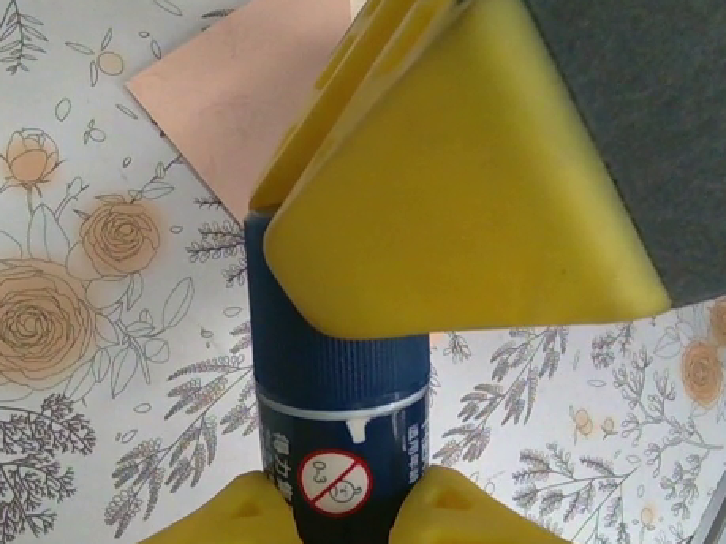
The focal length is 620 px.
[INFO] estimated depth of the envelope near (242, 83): 246 mm
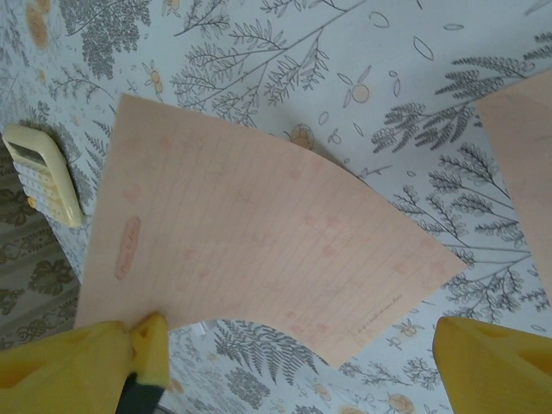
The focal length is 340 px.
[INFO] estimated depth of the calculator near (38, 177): 428 mm
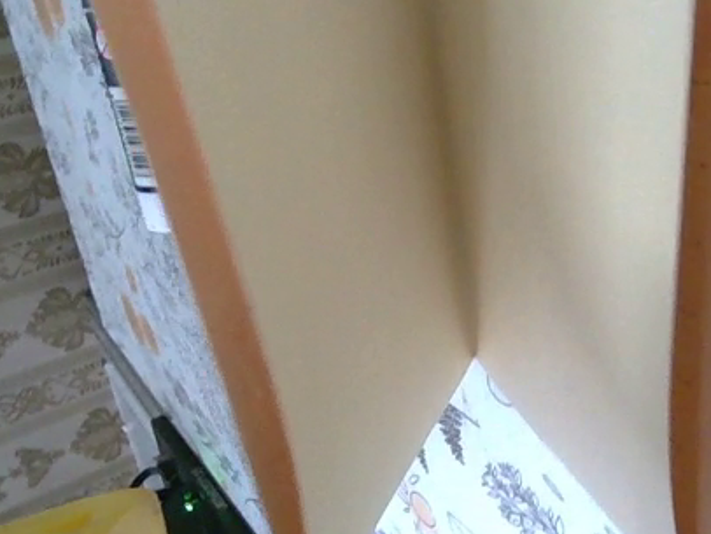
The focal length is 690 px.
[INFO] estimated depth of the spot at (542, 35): 71 mm
